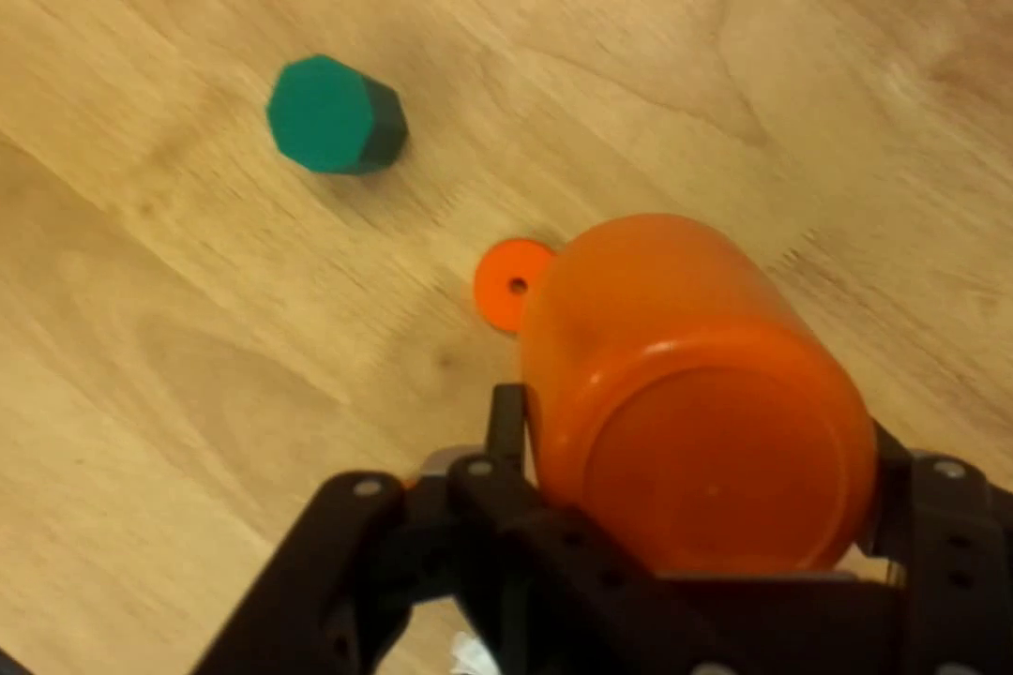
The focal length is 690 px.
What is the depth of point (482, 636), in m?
0.12
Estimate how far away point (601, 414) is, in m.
0.12
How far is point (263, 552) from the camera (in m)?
0.32
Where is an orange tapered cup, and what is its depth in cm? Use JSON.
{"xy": [704, 425], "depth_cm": 12.1}
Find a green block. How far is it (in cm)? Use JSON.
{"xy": [337, 123], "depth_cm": 23.4}
